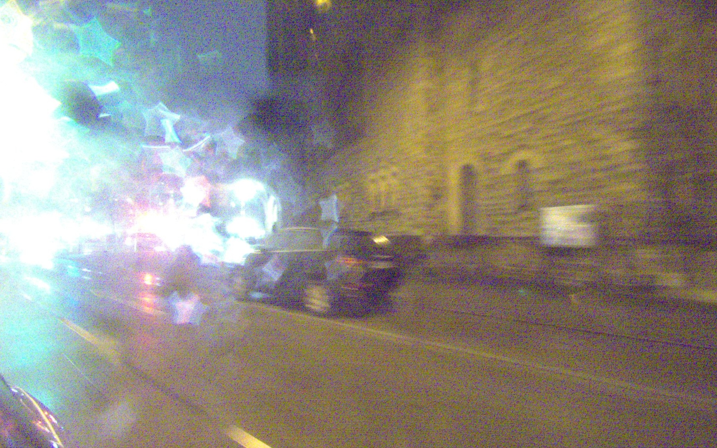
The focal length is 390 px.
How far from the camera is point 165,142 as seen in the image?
77.4 ft

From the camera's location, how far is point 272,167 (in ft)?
91.7

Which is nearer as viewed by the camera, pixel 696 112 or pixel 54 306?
pixel 54 306

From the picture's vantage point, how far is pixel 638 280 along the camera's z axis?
8291mm

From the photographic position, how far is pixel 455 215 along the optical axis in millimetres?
14189

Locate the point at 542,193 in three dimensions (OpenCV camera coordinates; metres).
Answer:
(4.98, -0.79, 10.57)

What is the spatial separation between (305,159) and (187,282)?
1740cm

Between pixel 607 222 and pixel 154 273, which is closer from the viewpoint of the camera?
pixel 607 222

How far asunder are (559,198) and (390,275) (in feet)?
19.2

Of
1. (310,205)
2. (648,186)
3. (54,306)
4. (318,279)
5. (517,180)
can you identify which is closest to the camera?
(318,279)

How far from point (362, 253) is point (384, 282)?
66 centimetres

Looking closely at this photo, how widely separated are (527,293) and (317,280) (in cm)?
460

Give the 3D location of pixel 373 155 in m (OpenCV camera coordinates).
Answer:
(0.68, -3.05, 17.86)

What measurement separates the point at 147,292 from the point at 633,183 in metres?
11.8

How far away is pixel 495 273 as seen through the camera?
11936 millimetres

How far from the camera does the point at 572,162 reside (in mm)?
9710

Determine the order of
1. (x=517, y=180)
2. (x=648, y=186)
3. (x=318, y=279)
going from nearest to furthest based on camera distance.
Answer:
(x=318, y=279) < (x=648, y=186) < (x=517, y=180)

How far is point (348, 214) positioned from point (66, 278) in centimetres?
1281

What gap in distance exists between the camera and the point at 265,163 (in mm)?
27668

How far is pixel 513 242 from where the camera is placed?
11397 mm

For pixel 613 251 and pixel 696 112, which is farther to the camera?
pixel 696 112

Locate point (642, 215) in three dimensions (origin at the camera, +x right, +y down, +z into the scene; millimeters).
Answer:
(6119, -173, 8443)

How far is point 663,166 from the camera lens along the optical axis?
28.7ft
